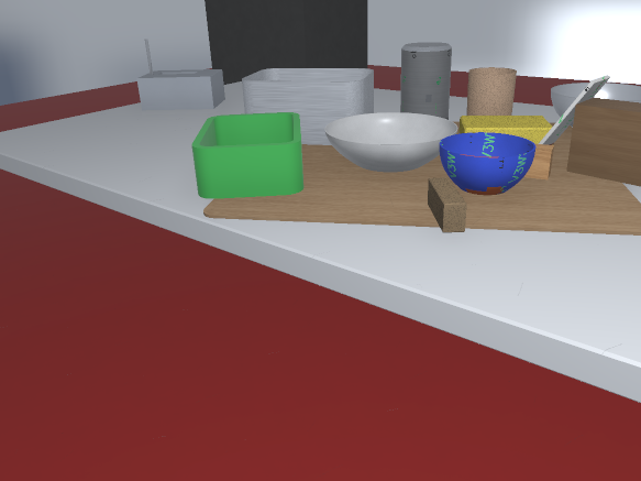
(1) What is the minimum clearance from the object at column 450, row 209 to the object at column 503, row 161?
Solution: 0.019 m
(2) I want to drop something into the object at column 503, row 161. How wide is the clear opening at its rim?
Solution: 0.091 m
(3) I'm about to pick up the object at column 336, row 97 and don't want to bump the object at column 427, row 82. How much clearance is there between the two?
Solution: 0.042 m
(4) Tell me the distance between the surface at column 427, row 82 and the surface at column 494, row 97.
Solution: 0.100 m
